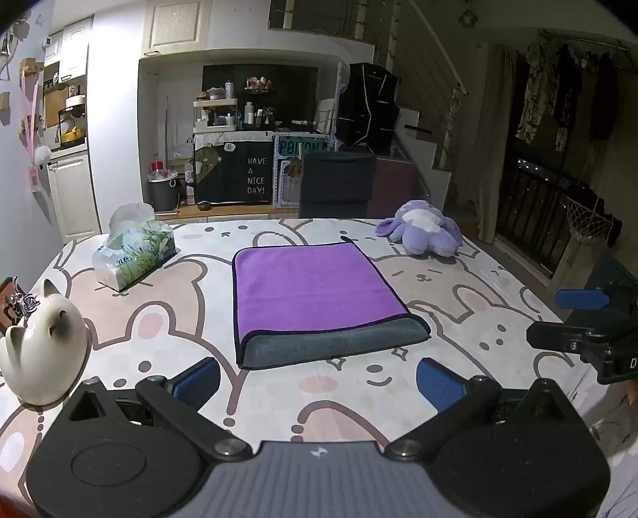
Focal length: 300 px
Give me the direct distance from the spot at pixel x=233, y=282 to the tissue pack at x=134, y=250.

Roughly 0.7 ft.

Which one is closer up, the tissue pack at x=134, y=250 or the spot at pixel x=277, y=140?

The tissue pack at x=134, y=250.

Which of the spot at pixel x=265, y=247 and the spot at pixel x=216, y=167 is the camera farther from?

The spot at pixel x=216, y=167.

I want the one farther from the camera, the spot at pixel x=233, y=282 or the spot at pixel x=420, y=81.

The spot at pixel x=420, y=81.

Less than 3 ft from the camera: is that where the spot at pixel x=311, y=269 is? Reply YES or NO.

YES.

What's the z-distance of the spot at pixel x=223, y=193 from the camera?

Roughly 7.1 ft.

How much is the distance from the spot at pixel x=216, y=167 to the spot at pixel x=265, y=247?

Roughly 5.7 ft.

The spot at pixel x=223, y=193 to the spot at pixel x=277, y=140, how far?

Roughly 1.9 ft.

